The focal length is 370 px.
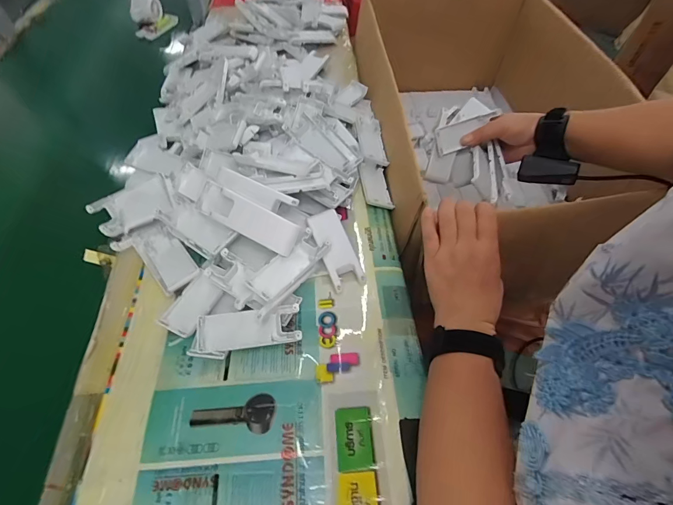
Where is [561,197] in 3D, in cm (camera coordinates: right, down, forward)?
(39.8, -9.7, 64.4)

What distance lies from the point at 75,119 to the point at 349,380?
3.656 feet

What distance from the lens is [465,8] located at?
29.45 inches

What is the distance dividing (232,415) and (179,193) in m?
0.265

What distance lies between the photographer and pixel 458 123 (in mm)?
526

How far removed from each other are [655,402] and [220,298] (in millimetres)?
368

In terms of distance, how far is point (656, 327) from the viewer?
0.711 ft

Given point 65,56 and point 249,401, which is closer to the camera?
point 249,401

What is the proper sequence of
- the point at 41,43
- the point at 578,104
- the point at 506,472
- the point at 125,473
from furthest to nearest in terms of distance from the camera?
the point at 41,43 > the point at 578,104 > the point at 125,473 > the point at 506,472

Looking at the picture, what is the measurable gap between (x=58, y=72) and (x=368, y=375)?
117.8 centimetres

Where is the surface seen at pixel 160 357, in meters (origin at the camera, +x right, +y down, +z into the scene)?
(-0.188, 0.112, 0.390)

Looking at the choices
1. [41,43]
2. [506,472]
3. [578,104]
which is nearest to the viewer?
[506,472]

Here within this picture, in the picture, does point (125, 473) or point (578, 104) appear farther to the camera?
point (578, 104)

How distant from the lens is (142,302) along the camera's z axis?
42.4 cm

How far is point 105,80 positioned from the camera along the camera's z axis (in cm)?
114.9

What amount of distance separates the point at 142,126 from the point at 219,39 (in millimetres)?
608

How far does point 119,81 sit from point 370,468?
4.536ft

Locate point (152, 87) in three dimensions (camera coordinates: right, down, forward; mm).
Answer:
(-694, -624, 1377)

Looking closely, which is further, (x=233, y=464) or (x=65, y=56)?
(x=65, y=56)

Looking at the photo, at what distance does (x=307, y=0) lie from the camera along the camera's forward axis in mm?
824

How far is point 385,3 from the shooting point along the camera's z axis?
750 mm

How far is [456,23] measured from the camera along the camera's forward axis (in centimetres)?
78.3

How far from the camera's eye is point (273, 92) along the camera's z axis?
57.1 cm
